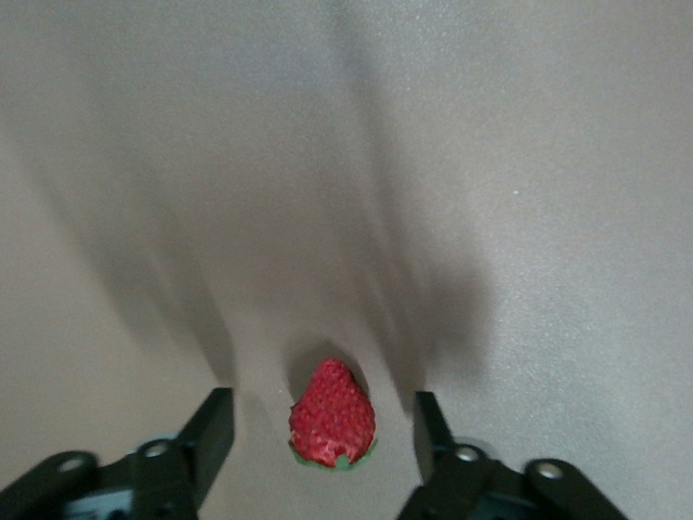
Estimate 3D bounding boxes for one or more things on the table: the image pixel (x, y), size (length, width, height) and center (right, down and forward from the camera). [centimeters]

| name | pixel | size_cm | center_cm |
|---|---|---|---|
| red strawberry | [334, 417] | [2.9, 2.9, 2.0] | [-0.3, 5.5, 14.8] |

